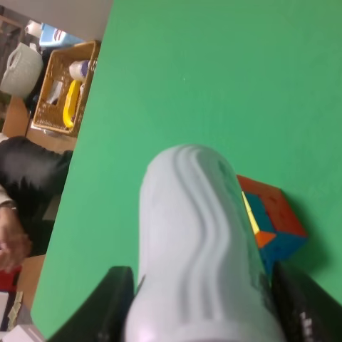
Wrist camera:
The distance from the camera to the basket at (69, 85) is 187.8 cm.
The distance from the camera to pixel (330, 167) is 32.7 cm.
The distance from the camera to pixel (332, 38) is 35.7 cm.
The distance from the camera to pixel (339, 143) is 32.6 cm.
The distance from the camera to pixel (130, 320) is 9.1 cm.
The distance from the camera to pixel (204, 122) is 47.6 cm.
